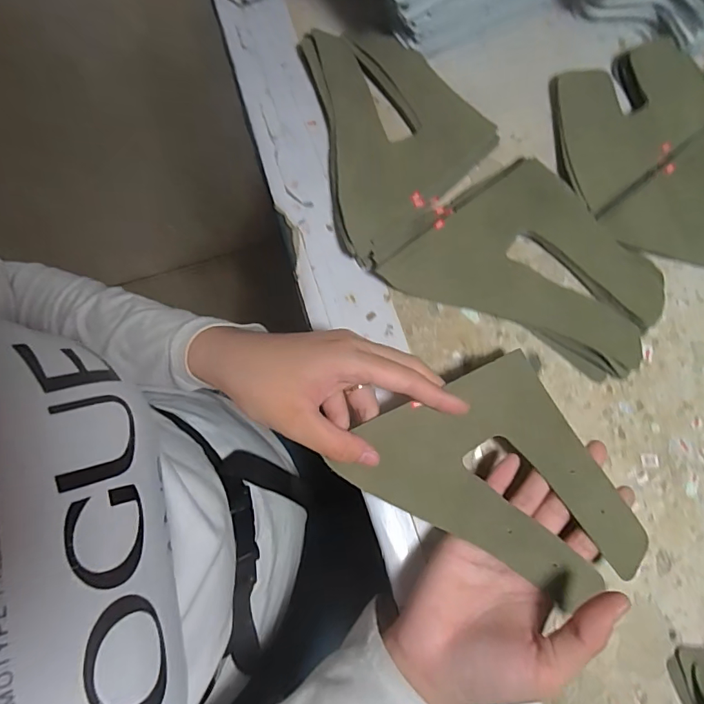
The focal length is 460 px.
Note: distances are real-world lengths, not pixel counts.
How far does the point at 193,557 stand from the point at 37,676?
0.126 m

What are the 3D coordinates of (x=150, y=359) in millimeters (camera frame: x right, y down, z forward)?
(-121, 4, 286)

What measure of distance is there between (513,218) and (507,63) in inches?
6.36

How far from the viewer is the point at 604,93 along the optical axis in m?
0.342

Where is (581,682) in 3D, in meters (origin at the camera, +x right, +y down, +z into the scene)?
(0.139, 0.198, 0.268)

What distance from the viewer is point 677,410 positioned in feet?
0.989

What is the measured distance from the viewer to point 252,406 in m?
0.249

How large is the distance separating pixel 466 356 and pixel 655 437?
13.9 centimetres

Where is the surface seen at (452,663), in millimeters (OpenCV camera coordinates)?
(52, 157, 230)

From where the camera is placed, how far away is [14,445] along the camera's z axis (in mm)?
181

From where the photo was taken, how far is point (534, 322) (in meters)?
0.312

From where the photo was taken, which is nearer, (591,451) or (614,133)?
(591,451)

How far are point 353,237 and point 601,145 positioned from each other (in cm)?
20.1

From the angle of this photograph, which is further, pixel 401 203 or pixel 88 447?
pixel 401 203

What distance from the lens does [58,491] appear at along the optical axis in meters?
0.187

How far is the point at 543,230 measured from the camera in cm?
31.6

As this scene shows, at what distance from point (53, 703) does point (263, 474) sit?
22.3 centimetres

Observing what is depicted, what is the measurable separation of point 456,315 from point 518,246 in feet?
0.229

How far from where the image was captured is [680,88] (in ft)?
1.079

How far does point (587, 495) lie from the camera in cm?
25.6

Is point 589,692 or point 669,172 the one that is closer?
point 589,692

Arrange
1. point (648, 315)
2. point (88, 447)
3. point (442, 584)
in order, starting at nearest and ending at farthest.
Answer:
point (88, 447) < point (442, 584) < point (648, 315)

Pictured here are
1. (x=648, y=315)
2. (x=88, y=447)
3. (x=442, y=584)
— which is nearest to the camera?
(x=88, y=447)
